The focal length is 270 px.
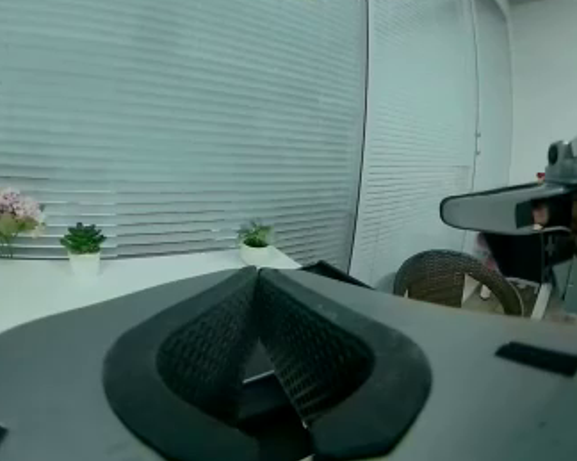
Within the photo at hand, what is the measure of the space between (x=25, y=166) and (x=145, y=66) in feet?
0.945

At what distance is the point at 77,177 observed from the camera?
0.389 meters

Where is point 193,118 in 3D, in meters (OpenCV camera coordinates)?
(-0.188, -0.216, 0.473)

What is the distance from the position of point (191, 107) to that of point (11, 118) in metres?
0.339

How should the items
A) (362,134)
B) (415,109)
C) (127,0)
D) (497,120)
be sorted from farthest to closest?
(497,120) > (415,109) > (362,134) > (127,0)

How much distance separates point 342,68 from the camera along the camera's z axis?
2.149 ft

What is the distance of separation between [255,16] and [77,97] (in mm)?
421

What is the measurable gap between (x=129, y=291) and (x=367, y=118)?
754 millimetres

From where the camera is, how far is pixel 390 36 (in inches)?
29.15

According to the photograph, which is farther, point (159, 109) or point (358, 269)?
point (358, 269)

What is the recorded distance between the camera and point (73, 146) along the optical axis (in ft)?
1.203

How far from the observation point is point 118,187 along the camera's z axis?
1.439ft

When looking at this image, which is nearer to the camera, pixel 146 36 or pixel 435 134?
pixel 146 36

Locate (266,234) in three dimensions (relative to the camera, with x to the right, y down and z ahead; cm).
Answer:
(-4.4, 0.8, 55.5)

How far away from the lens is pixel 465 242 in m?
1.546

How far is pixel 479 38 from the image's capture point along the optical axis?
123.9 centimetres

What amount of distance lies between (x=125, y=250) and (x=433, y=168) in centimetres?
115.4

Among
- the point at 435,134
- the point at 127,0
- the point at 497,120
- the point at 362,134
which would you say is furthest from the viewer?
the point at 497,120

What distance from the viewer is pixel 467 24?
43.72 inches

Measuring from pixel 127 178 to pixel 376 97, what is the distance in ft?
2.440

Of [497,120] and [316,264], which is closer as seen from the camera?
[316,264]

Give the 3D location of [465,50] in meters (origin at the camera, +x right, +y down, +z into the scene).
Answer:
(1.007, -0.880, 1.122)

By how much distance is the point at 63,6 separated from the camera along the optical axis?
0.255 metres
